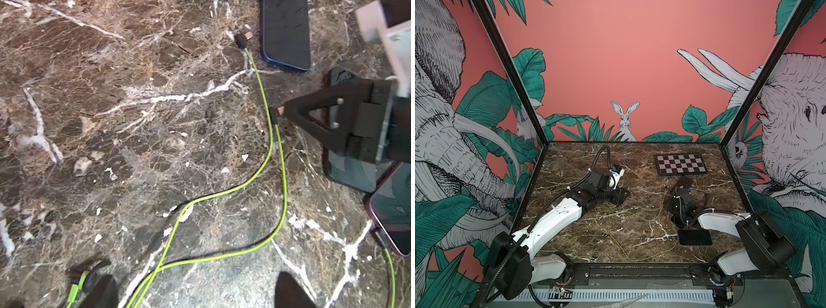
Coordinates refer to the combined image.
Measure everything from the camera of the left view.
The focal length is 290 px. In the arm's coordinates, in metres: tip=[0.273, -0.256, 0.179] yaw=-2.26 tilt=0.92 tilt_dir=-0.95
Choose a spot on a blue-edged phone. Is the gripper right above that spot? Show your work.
Blue-edged phone: pixel (285, 20)
Going straight down, the gripper lands at: (132, 268)
Gap right in the picture ≈ 0.178 m
Gap up in the picture ≈ 0.281 m
Picture right, in the arm's axes = (cos(yaw), sin(yaw)) = (cos(-2.26), sin(-2.26)) = (-0.636, -0.772)
Picture up, in the arm's axes = (-sin(yaw), cos(yaw)) = (0.772, -0.636)
Move = gap right * picture right + gap up * picture up = 0.178 * (-0.636, -0.772) + 0.281 * (0.772, -0.636) = (0.104, -0.316) m
Target = tip + move = (0.273, -0.256) + (0.104, -0.316) = (0.377, -0.572) m
Length of the move = sqrt(0.104^2 + (-0.316)^2) = 0.333 m
Lined up (within 0.02 m)? 0.333 >= 0.02, so no
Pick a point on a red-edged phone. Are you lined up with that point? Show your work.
Red-edged phone: pixel (407, 214)
Going straight down, the gripper lands at: (132, 268)
Gap right in the picture ≈ 0.323 m
Gap up in the picture ≈ 0.051 m
Picture right, in the arm's axes = (cos(yaw), sin(yaw)) = (cos(-2.26), sin(-2.26)) = (-0.636, -0.772)
Picture up, in the arm's axes = (-sin(yaw), cos(yaw)) = (0.772, -0.636)
Move = gap right * picture right + gap up * picture up = 0.323 * (-0.636, -0.772) + 0.051 * (0.772, -0.636) = (-0.166, -0.282) m
Target = tip + move = (0.273, -0.256) + (-0.166, -0.282) = (0.107, -0.538) m
Length of the move = sqrt((-0.166)^2 + (-0.282)^2) = 0.327 m
Lined up (within 0.02 m)? 0.327 >= 0.02, so no
